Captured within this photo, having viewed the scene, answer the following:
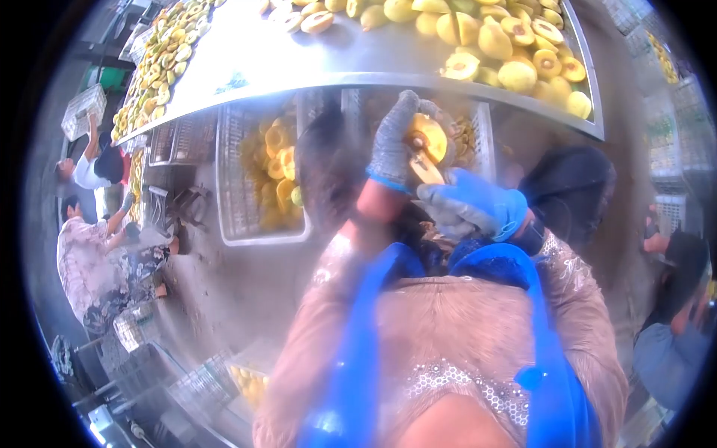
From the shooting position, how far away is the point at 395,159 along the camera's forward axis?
0.251 m

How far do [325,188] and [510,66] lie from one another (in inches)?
14.61

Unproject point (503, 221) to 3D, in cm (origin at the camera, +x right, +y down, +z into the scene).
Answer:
(16.9, -0.4, 23.2)

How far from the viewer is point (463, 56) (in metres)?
0.281

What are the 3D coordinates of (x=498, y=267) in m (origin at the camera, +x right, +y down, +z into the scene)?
(0.170, 0.053, 0.239)

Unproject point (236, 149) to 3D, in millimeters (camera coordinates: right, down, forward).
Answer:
(-448, -268, 724)

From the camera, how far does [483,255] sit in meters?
0.228

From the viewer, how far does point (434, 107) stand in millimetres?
222

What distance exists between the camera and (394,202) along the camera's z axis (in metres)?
0.289

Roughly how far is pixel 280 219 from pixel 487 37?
0.808m

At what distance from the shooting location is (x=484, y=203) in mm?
228

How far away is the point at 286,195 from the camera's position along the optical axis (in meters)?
0.708

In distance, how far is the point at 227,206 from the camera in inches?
26.91

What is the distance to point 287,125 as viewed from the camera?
656 mm

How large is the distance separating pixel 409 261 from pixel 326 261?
11.4 cm
